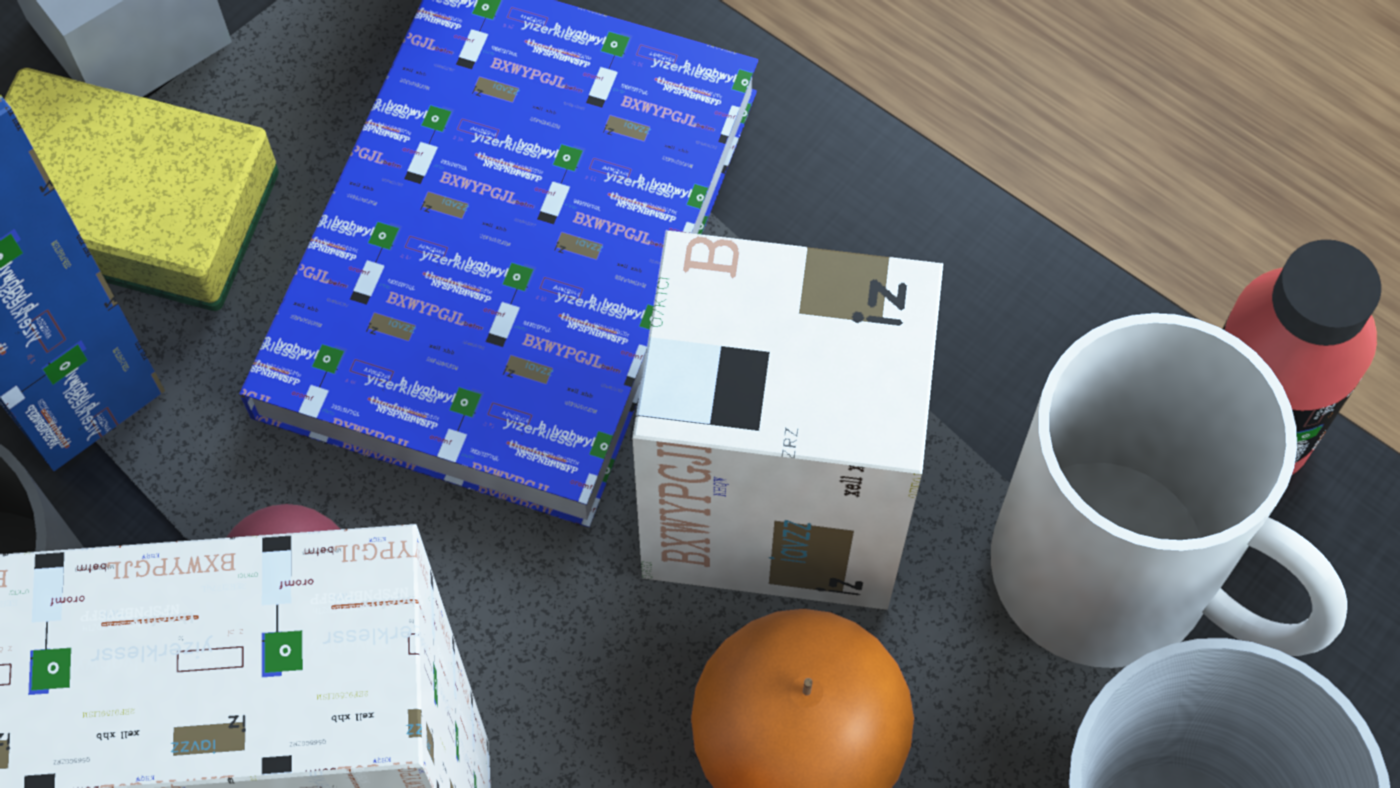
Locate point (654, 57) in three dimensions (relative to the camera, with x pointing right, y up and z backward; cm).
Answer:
(-1.7, 12.3, -79.7)

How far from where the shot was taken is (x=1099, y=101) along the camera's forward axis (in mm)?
1560

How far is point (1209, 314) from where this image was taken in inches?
58.71

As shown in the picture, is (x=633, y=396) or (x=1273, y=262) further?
(x=1273, y=262)

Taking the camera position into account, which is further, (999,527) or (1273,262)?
(1273,262)

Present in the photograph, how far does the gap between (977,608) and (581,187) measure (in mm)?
202

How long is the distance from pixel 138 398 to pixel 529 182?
6.11 inches

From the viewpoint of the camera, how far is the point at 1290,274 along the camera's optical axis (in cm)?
66.6

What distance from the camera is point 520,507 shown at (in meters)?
0.749

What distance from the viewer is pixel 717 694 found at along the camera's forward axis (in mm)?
668

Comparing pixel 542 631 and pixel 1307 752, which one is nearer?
pixel 1307 752

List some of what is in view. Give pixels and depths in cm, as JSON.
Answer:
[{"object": "box", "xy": [783, 417], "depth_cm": 62.9}, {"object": "mug", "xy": [1157, 470], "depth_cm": 74.3}]

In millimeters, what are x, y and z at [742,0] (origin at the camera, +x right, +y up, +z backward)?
(31, 287, -1594)

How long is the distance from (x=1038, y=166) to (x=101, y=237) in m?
0.905

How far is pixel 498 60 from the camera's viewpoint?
0.796 metres

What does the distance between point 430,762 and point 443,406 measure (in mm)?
233

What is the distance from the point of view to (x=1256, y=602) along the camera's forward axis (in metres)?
0.738

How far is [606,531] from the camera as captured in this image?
0.746 meters
